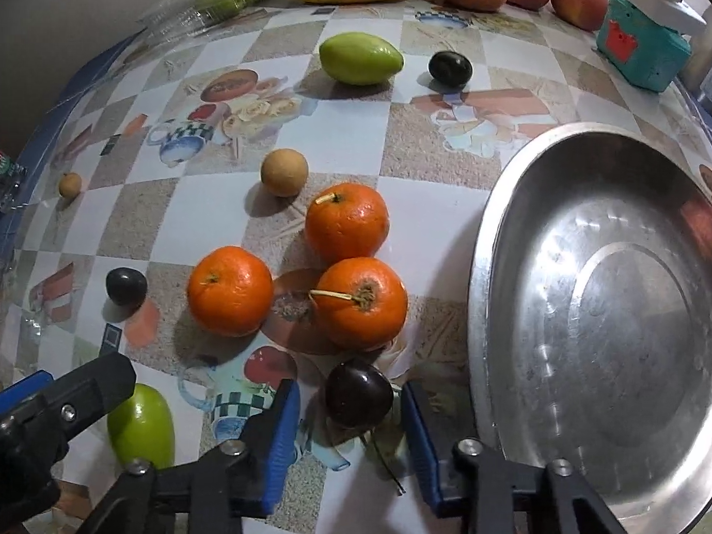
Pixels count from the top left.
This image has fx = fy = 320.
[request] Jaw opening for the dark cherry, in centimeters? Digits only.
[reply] 3.0
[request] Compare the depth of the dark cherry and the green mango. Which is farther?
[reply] green mango
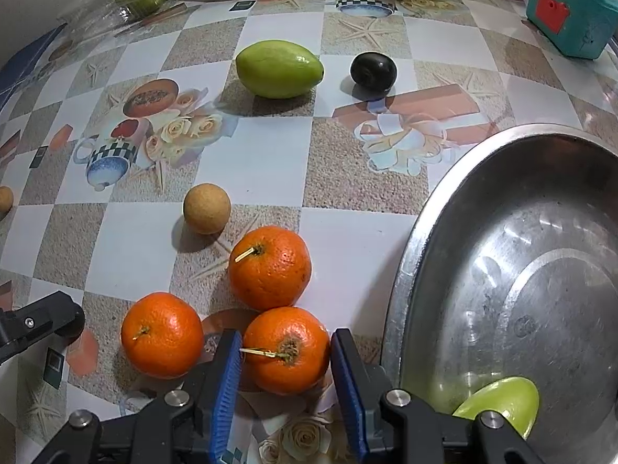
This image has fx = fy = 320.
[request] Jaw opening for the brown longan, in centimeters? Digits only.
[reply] 2.5
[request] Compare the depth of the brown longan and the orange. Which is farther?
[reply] brown longan
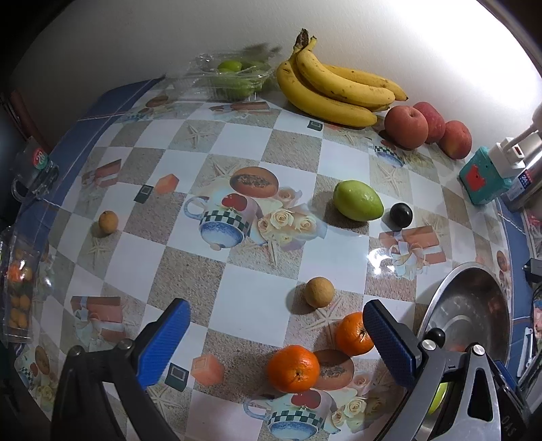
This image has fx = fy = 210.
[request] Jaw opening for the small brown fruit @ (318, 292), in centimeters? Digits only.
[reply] 2.6
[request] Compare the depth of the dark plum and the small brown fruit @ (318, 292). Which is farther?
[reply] dark plum
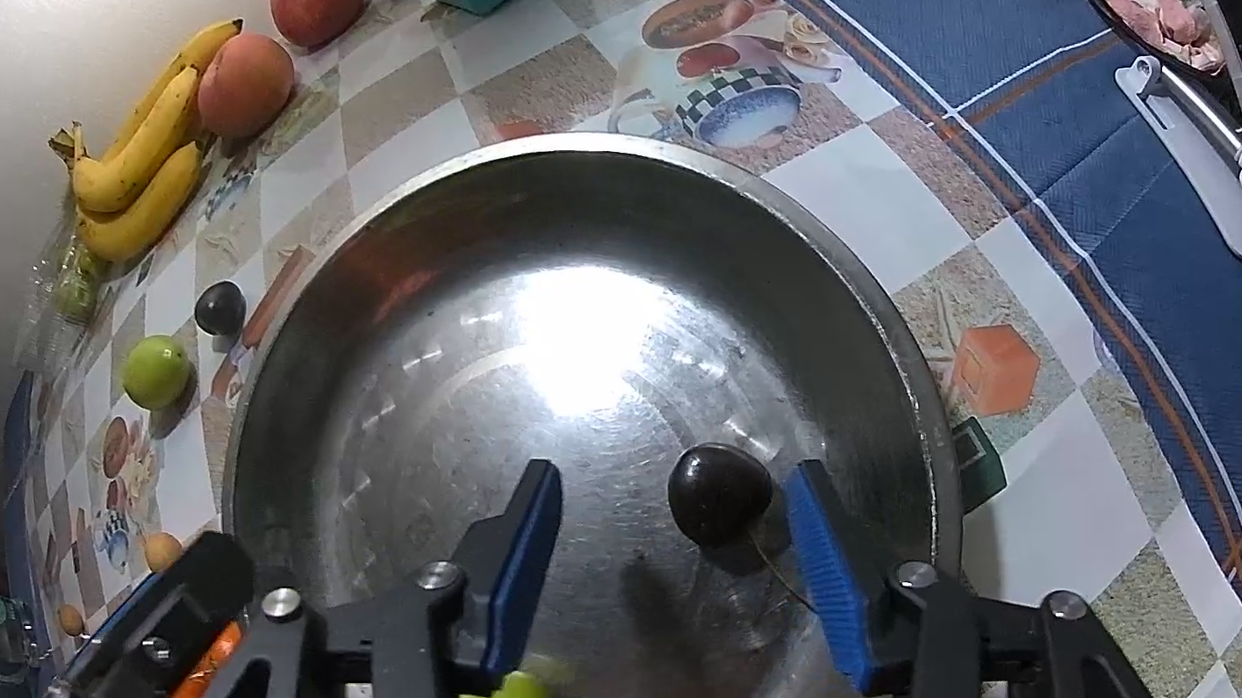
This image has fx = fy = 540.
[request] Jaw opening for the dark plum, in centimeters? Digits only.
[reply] 2.7
